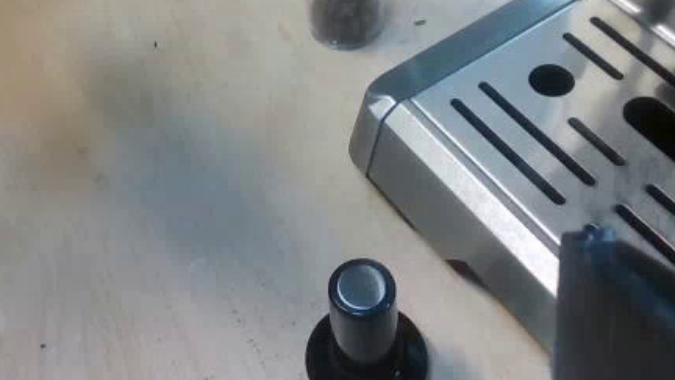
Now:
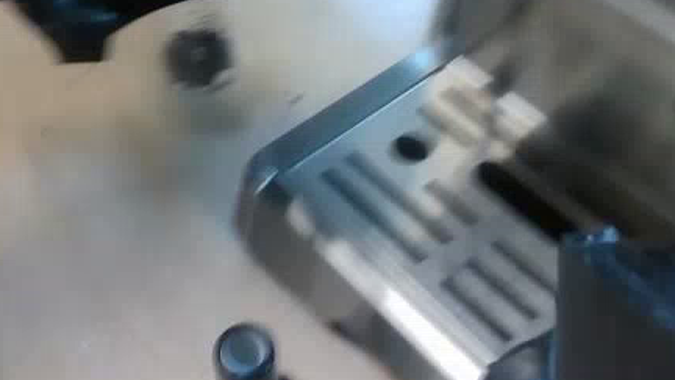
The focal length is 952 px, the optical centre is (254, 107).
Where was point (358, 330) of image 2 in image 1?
[484, 272]
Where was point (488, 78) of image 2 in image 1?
[640, 7]
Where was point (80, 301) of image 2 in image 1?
[189, 221]
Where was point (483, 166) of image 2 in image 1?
[636, 103]
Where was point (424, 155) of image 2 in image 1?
[566, 88]
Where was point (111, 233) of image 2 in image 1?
[222, 154]
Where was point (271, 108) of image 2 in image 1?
[397, 29]
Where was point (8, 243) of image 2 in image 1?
[118, 158]
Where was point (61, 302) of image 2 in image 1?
[170, 222]
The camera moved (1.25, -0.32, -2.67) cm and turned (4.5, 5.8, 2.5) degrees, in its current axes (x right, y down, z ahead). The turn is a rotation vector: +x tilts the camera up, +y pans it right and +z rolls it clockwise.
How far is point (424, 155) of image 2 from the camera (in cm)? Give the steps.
Same point in image 1: (566, 88)
Lens distortion: small
Corrected for the turn = (566, 88) rotated by (-4.5, -5.8, -2.5) degrees = (463, 151)
Disparity in x = 463 - 424 = 39 px
Pixels from centre = 463 - 254 = 209 px
Depth = (focal length · move right - pixels from centre · move ahead) / disparity = (952 · 1.25 - 209 · (-2.67)) / 39 = (1190 - (-558.03)) / 39 = 1748.03 / 39 = 44.8 cm
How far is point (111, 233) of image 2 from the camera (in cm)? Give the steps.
Same point in image 1: (222, 154)
Lens distortion: small
Corrected for the turn = (222, 154) rotated by (-4.5, -5.8, -2.5) degrees = (128, 234)
Disparity in x = 128 - 111 = 17 px
Pixels from centre = 128 - 254 = -126 px
Depth = (focal length · move right - pixels from centre · move ahead) / disparity = (952 · 1.25 - (-126) · (-2.67)) / 17 = (1190 - 336.42) / 17 = 853.58 / 17 = 50.2 cm
